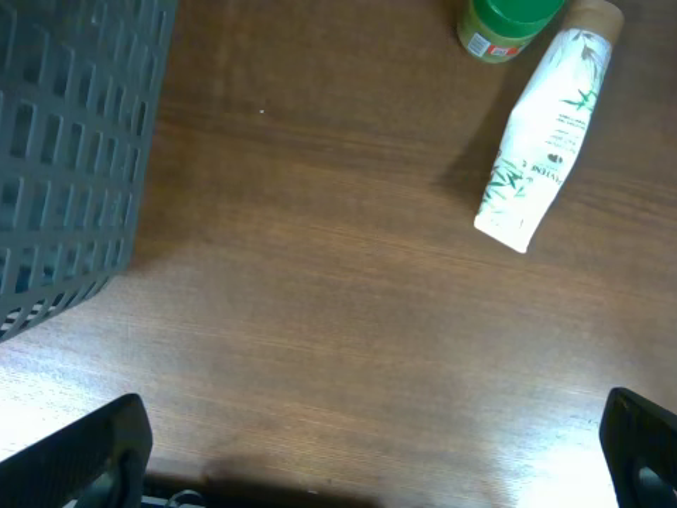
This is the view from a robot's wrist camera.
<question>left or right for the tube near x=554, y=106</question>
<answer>right</answer>
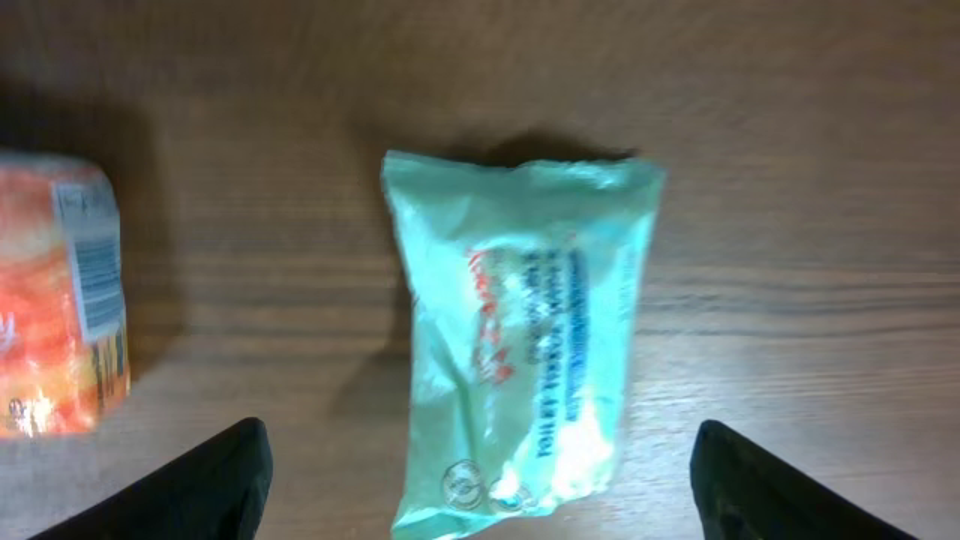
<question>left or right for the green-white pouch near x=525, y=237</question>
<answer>right</answer>
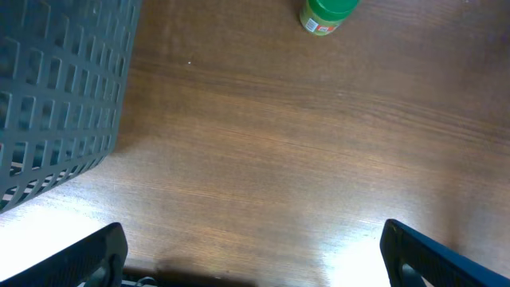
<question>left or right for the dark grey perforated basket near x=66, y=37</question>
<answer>left</answer>
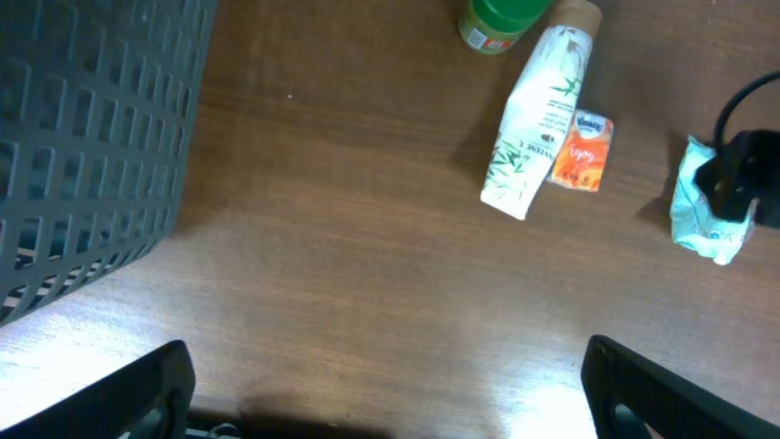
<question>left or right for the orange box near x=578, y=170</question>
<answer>right</answer>
